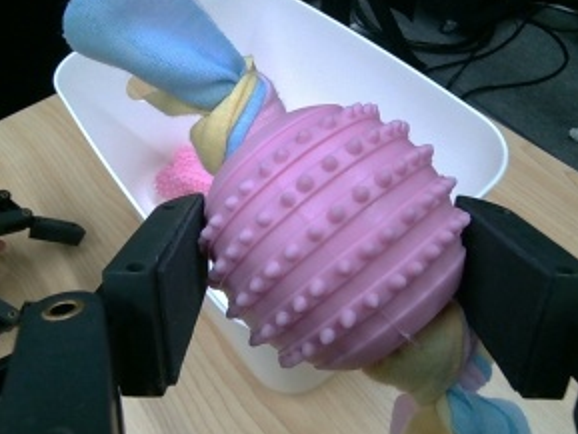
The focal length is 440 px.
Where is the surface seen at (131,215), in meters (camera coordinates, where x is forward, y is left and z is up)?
(0.401, 0.145, 0.002)

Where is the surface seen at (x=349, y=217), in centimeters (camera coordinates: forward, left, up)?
(7.7, -1.1, 0.0)

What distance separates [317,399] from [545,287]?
26.1cm

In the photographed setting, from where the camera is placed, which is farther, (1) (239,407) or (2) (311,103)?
(2) (311,103)

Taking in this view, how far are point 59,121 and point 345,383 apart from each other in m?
0.41

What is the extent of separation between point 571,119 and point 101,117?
145.5cm

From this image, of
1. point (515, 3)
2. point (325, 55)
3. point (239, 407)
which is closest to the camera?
point (239, 407)

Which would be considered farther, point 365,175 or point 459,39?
point 459,39

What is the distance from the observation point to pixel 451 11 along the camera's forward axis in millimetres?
1509

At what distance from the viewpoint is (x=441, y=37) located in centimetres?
158.1

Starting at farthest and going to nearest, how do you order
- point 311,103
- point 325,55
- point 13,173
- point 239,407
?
point 13,173 > point 311,103 > point 325,55 > point 239,407

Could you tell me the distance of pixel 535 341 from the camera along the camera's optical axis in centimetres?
7.0

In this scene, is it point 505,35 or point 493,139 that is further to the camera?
point 505,35

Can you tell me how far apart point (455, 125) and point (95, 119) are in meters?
0.26

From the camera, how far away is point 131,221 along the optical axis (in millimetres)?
398

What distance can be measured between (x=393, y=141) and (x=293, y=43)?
294 mm

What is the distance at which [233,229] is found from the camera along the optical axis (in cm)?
8.6

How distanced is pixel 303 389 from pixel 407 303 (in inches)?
9.22

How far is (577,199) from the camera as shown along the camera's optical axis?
385 mm

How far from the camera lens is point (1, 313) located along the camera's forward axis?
29.8 cm

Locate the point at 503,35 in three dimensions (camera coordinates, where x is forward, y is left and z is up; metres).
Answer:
(1.590, -0.796, 0.677)

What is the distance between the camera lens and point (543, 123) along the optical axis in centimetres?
133.5

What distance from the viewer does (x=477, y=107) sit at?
1.39 m
